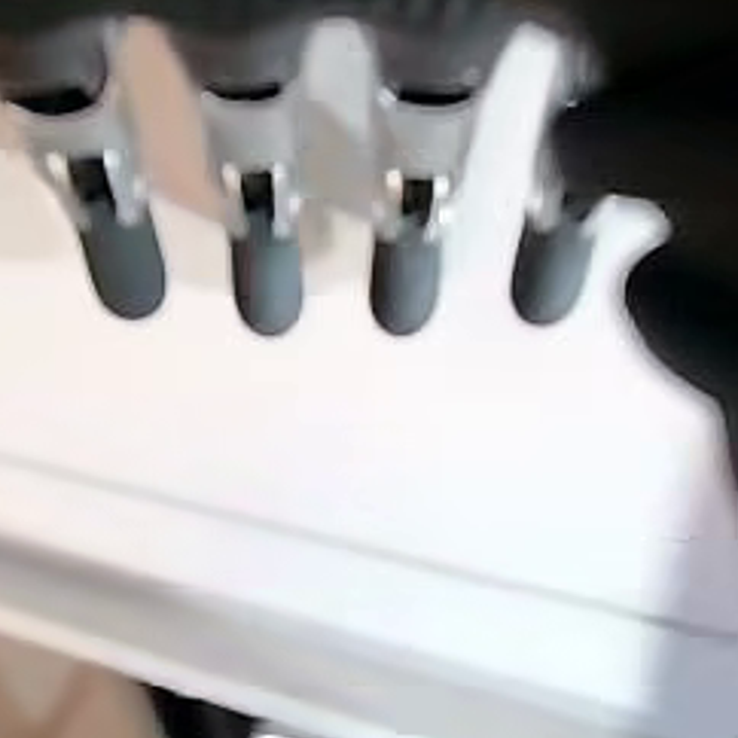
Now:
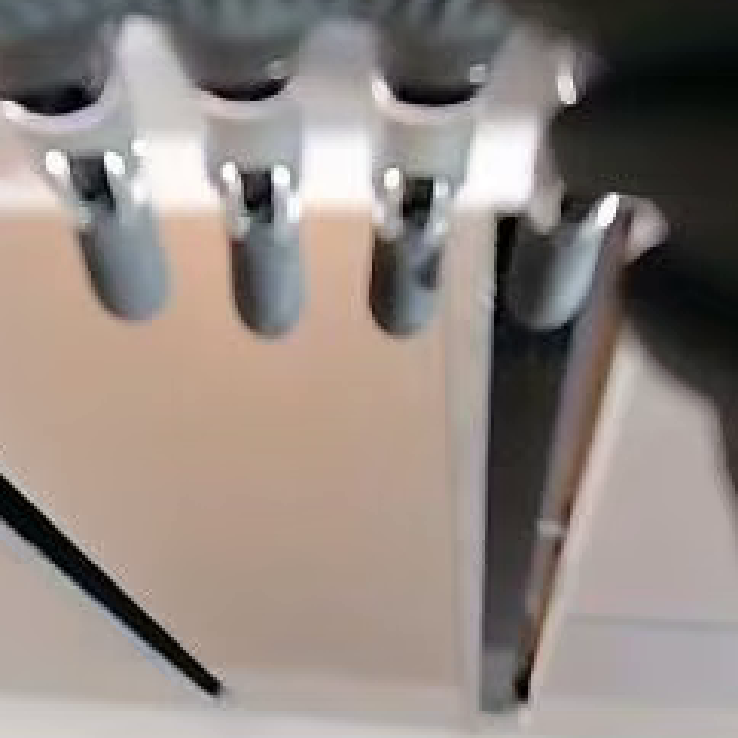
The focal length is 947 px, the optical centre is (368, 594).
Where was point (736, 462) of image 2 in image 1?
on the gripper
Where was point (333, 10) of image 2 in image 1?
on the gripper
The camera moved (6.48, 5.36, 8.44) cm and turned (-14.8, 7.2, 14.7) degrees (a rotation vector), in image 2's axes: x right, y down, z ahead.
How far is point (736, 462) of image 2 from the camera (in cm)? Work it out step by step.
In image 1: it moves with the camera, so can't triangulate
Estimated depth ≈ 7.0 cm
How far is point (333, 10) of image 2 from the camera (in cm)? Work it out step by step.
In image 1: it moves with the camera, so can't triangulate
Estimated depth ≈ 7.6 cm
